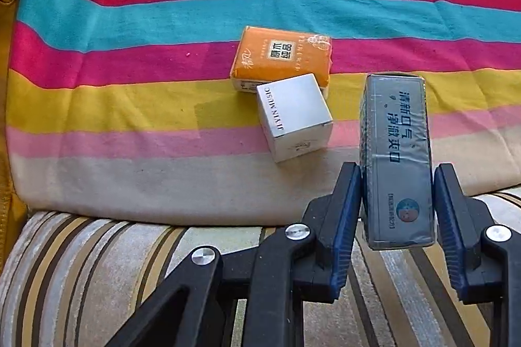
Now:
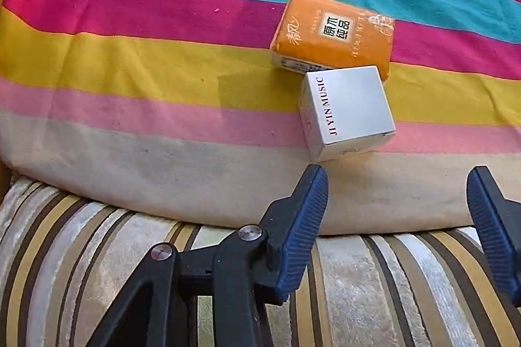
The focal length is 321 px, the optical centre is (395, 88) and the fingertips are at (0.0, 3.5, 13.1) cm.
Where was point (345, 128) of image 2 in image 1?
[291, 125]
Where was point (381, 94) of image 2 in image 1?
[318, 94]
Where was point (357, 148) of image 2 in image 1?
[306, 142]
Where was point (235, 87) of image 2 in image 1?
[208, 112]
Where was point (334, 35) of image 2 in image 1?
[279, 56]
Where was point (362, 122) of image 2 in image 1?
[305, 119]
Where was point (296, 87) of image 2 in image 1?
[255, 104]
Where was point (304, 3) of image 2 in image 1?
[254, 36]
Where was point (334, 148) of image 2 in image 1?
[283, 142]
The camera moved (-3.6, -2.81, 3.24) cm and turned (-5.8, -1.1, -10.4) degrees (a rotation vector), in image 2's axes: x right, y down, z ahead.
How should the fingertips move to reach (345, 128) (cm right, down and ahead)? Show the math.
In image 1: (291, 125)
Lens distortion: small
Without the rotation = (291, 125) rotated by (5.8, 1.1, 10.4) degrees = (296, 74)
Parallax in y = 74 - 128 = -54 px
Pixels from centre = 74 - 88 = -14 px
Depth = (focal length · move down - pixels from centre · move ahead) / parallax = (321 · (-2.81) - (-14) · 3.24) / (-54) = (-902.01 - (-45.36)) / (-54) = -856.65 / (-54) = 15.9 cm
Right of the camera = (x - centre x) · depth / focal length = (345 - 395) · 15.9 / 321 = -2.5 cm
Down from the camera = (y - centre y) · depth / focal length = (128 - 88) · 15.9 / 321 = 2.0 cm
From the fingertips = (right, down, depth) - fingertips = (-2.5, 2.0, 15.9) - (0.0, 3.5, 13.1) = (-2.5, -1.5, 2.8) cm
Would closing now pinch that exact spot? no
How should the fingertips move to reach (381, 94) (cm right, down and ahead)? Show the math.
In image 1: (318, 94)
Lens distortion: small
Without the rotation = (318, 94) rotated by (5.8, 1.1, 10.4) degrees = (327, 48)
Parallax in x = 327 - 381 = -54 px
Pixels from centre = 327 - 395 = -68 px
Depth = (focal length · move right - pixels from centre · move ahead) / parallax = (321 · (-3.6) - (-68) · 3.24) / (-54) = (-1155.6 - (-220.32)) / (-54) = -935.28 / (-54) = 17.3 cm
Right of the camera = (x - centre x) · depth / focal length = (381 - 395) · 17.3 / 321 = -0.8 cm
Down from the camera = (y - centre y) · depth / focal length = (94 - 88) · 17.3 / 321 = 0.3 cm
From the fingertips = (right, down, depth) - fingertips = (-0.8, 0.3, 17.3) - (0.0, 3.5, 13.1) = (-0.8, -3.2, 4.2) cm
Would closing now pinch that exact spot? no
